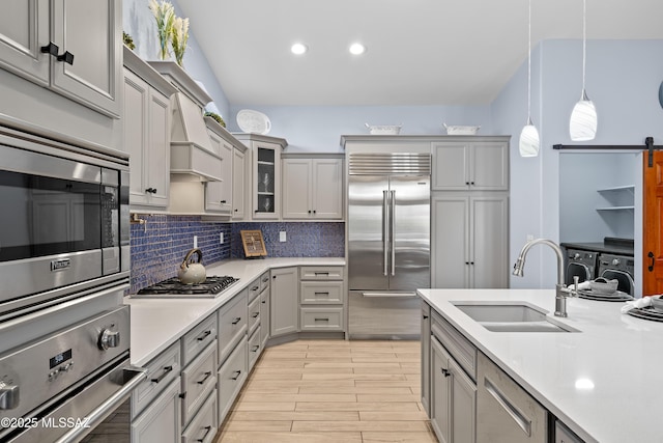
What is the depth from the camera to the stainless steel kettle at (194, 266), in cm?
273.0
